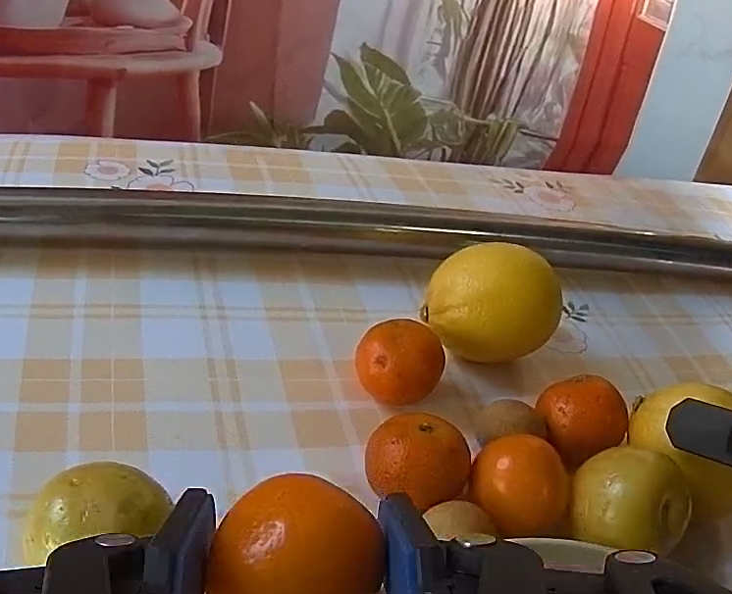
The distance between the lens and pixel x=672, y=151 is 885 mm.
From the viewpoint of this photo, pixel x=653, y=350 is 378 mm away.
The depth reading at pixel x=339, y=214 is 365 mm.
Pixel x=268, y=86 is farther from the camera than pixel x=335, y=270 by 382 mm.
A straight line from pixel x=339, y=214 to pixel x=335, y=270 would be 28 mm long.
